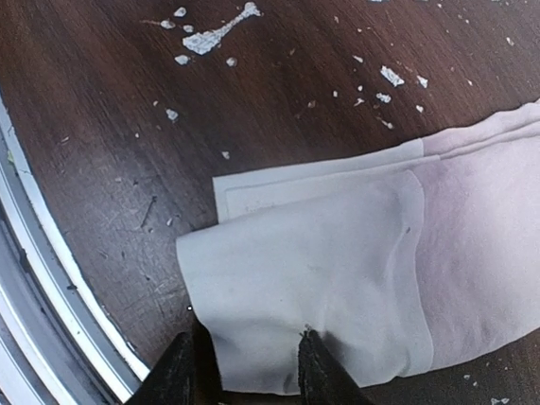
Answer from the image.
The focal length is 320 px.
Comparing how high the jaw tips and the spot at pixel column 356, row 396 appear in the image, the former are higher.
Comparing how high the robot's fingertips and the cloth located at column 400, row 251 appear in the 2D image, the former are lower.
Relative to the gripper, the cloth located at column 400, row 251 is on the right.
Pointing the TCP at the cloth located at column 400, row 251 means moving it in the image up.
